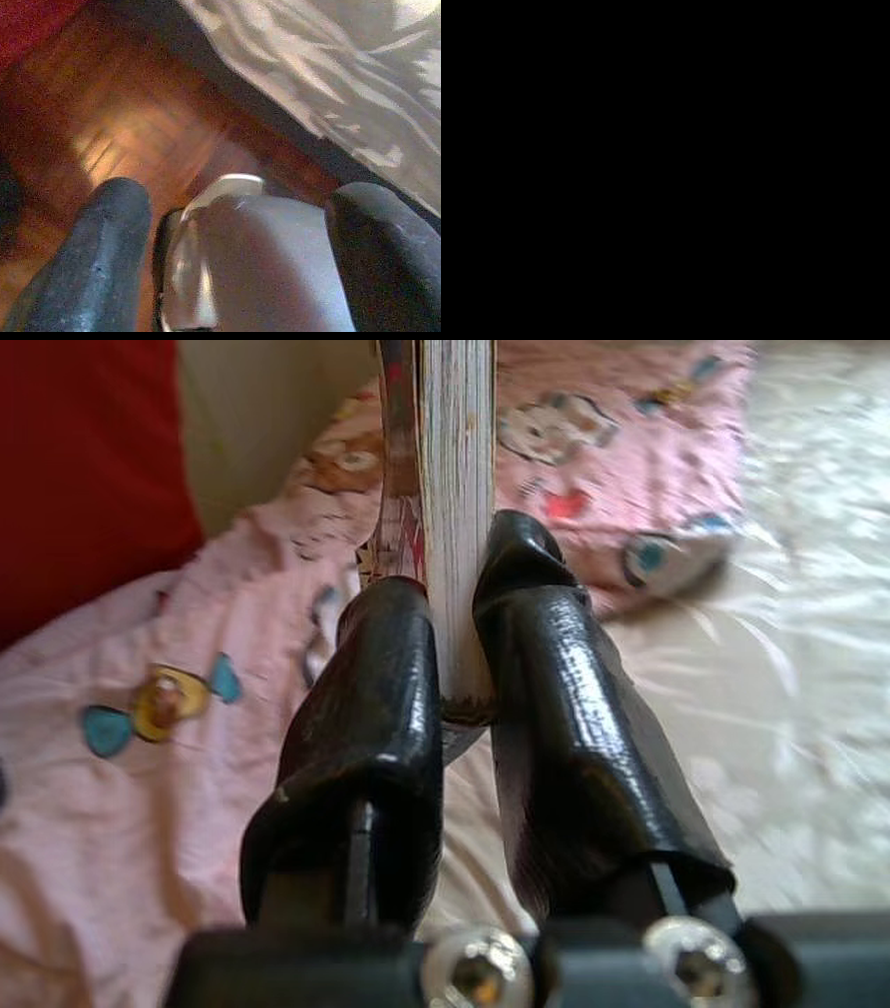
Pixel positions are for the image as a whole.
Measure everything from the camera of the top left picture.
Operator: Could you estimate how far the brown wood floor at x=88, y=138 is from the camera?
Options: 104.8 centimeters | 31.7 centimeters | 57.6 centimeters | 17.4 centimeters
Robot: 57.6 centimeters
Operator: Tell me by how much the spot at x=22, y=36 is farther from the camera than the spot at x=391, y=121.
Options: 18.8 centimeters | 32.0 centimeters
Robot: 18.8 centimeters
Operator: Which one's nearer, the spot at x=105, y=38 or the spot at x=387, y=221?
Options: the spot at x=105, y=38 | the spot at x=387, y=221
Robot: the spot at x=387, y=221
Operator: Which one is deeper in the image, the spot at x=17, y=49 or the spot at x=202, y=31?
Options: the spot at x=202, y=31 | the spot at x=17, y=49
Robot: the spot at x=17, y=49
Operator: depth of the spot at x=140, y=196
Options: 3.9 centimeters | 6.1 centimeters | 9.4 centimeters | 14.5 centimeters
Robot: 9.4 centimeters
